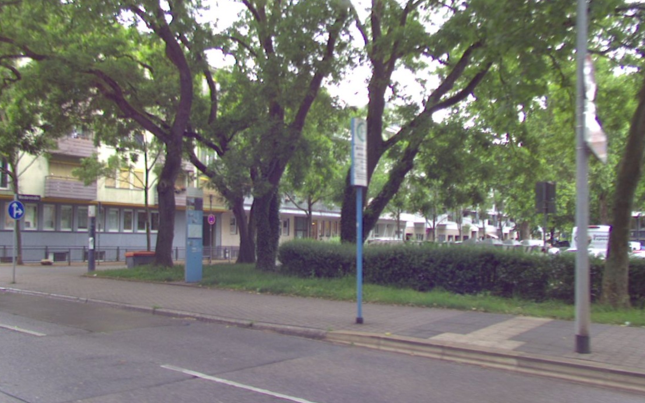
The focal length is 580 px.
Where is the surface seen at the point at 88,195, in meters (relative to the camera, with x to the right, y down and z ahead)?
(-16.05, -0.38, 38.66)

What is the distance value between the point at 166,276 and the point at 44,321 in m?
7.69

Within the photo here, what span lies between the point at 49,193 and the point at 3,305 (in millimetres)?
26201

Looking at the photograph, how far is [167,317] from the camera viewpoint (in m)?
11.4

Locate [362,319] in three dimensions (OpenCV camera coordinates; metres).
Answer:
(0.70, 2.07, 10.53)

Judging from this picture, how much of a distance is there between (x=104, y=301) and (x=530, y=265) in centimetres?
1005

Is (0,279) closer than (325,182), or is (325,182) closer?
(0,279)

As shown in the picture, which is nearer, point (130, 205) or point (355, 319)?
point (355, 319)

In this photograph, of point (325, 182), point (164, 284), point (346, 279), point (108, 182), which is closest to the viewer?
point (346, 279)

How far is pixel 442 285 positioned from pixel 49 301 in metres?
9.85

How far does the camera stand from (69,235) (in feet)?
129

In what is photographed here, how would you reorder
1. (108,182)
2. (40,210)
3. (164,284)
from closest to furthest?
(164,284) → (40,210) → (108,182)

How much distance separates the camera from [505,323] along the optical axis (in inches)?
388

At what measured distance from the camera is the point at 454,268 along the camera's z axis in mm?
14673

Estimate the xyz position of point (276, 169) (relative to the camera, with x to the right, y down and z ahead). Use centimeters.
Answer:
(-159, -107, 1996)

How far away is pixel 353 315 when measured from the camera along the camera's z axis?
10.9m

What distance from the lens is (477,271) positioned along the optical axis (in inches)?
574

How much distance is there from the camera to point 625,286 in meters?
11.7

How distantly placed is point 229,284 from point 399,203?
34.5ft

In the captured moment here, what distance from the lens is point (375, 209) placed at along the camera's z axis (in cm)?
2279

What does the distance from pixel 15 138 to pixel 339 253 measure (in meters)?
16.6

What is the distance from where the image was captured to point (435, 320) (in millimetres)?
10249

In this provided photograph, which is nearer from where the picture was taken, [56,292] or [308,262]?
[56,292]
